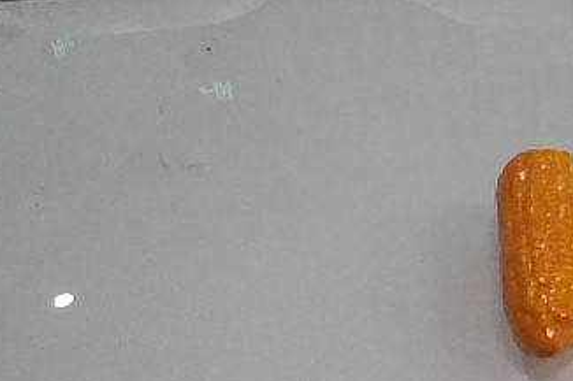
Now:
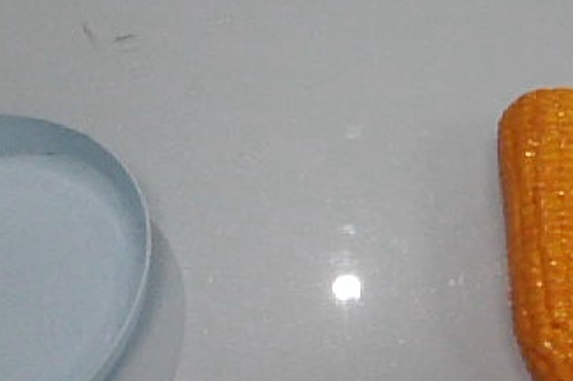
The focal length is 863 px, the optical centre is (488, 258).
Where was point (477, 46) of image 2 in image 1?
[483, 165]
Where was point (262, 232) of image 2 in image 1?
[287, 273]
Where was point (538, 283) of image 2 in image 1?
[525, 258]
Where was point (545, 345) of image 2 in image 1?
[531, 301]
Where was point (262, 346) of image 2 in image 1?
[275, 343]
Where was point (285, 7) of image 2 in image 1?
[327, 148]
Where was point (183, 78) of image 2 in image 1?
[236, 187]
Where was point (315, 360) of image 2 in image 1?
[322, 352]
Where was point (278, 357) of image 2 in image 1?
[288, 350]
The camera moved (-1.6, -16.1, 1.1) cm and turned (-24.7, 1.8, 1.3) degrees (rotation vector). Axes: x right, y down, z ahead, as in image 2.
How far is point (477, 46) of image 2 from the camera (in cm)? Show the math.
In image 1: (483, 165)
Lens distortion: small
Corrected for the turn = (483, 165) rotated by (24.7, -1.8, -1.3) degrees = (445, -257)
Shift in y = -257 - 46 = -303 px
Pixels from centre = -257 - 258 = -515 px
Depth = (focal length * move down - pixels from centre * move ahead) / shift = (863 * (-16.1) - (-515) * 1.1) / (-303) = (-13894.3 - (-566.5)) / (-303) = -13327.8 / (-303) = 44.0 cm
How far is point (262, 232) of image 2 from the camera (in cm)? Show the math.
In image 1: (287, 273)
Lens distortion: small
Corrected for the turn = (287, 273) rotated by (24.7, -1.8, -1.3) degrees = (234, -117)
Shift in y = -117 - 232 = -349 px
Pixels from centre = -117 - 258 = -375 px
Depth = (focal length * move down - pixels from centre * move ahead) / shift = (863 * (-16.1) - (-375) * 1.1) / (-349) = (-13894.3 - (-412.5)) / (-349) = -13481.8 / (-349) = 38.6 cm
